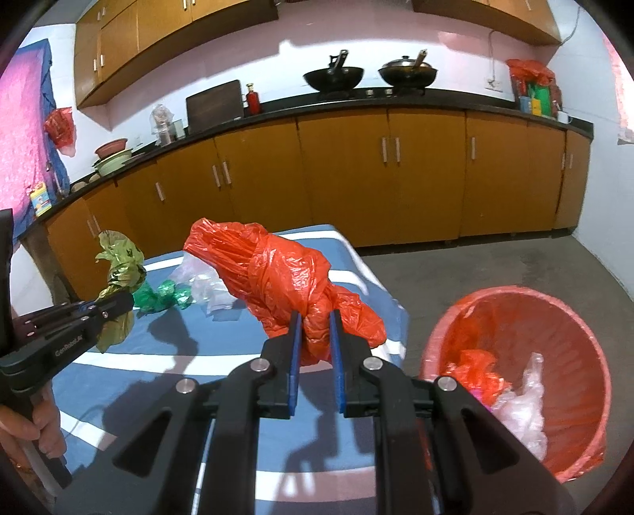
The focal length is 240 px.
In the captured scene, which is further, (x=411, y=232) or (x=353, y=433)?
(x=411, y=232)

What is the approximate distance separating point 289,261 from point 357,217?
1.033m

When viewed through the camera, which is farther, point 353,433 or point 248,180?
point 248,180

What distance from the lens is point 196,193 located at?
1.090m

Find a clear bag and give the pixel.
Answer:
(206, 285)

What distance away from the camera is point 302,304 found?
12.0 centimetres

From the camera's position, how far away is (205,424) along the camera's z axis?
0.058m

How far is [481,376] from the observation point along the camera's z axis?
242 millimetres

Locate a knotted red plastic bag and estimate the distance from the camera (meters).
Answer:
(277, 273), 0.127 meters

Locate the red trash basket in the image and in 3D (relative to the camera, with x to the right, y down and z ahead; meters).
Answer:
(476, 313), at (0.212, 0.073, 0.265)

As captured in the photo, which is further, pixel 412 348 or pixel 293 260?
pixel 412 348

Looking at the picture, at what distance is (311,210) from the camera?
1116 millimetres

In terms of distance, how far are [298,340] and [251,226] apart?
0.079m

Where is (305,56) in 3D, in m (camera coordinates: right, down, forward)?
(-0.061, -1.251, 1.126)

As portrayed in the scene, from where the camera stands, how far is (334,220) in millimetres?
1138

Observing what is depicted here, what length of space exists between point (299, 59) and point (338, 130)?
0.770 meters

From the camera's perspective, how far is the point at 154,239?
125.7 cm

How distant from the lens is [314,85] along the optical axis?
1.009 metres

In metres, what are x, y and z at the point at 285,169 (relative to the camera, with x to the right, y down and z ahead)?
(-0.132, -0.391, 1.015)

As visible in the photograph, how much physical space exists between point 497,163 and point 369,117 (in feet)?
2.235
